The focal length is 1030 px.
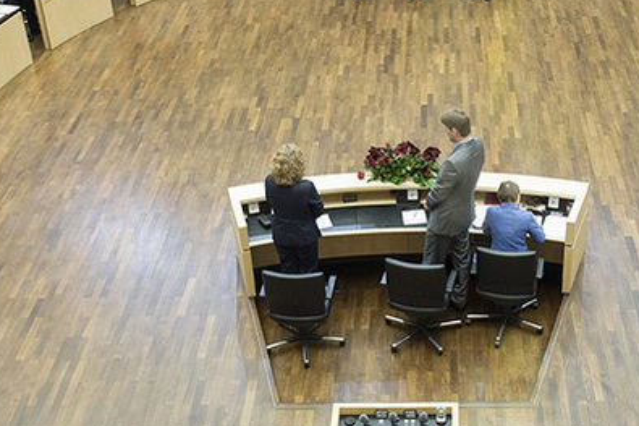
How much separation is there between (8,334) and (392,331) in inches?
107

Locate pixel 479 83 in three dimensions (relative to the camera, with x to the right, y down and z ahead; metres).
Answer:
(1.64, -1.32, 10.43)

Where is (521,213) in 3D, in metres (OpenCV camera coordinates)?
(1.36, 0.00, 6.85)

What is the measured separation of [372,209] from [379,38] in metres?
4.25

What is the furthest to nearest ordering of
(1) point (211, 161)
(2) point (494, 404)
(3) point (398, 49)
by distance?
(3) point (398, 49) → (1) point (211, 161) → (2) point (494, 404)

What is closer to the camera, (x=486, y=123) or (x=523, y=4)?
(x=486, y=123)

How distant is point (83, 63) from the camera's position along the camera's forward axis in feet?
38.0

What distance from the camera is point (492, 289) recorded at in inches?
276

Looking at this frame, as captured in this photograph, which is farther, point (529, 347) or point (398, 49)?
point (398, 49)

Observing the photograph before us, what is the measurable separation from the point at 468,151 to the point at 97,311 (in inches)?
118

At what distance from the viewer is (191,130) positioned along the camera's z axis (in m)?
10.0

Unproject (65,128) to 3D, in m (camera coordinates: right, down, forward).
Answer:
(-2.43, -0.82, 10.27)

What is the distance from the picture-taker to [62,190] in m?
9.25

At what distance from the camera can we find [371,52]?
11.3 meters

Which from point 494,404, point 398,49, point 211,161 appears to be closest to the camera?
point 494,404

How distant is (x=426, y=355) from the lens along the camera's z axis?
7.17m

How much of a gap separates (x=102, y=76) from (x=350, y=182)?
441cm

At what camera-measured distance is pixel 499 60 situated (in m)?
10.9

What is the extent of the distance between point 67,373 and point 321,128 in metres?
3.64

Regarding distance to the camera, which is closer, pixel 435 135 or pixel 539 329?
pixel 539 329

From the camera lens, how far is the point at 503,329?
23.7 ft

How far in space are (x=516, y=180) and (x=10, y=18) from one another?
241 inches

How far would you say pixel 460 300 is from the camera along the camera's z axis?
740cm
